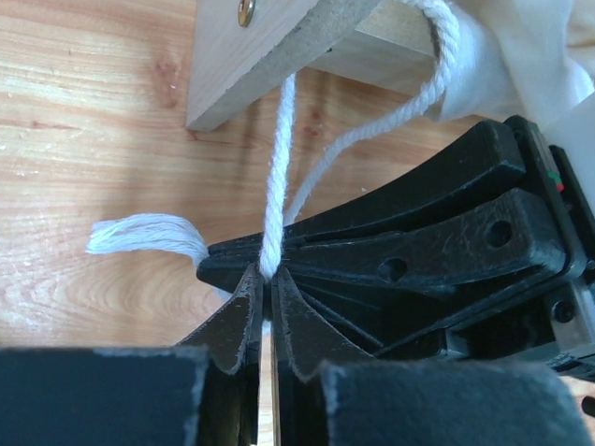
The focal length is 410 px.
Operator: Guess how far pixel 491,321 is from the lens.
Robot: About 13.8 centimetres
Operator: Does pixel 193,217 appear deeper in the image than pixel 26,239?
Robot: Yes
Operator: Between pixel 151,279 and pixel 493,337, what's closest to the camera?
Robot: Pixel 493,337
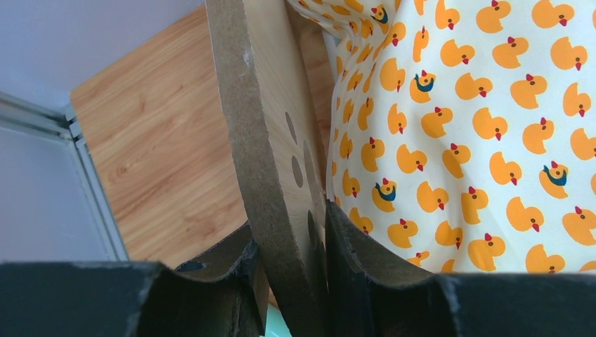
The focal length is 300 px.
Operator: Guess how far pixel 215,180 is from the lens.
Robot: About 36.9 centimetres
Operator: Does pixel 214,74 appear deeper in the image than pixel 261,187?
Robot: Yes
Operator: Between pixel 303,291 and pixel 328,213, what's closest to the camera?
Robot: Pixel 303,291
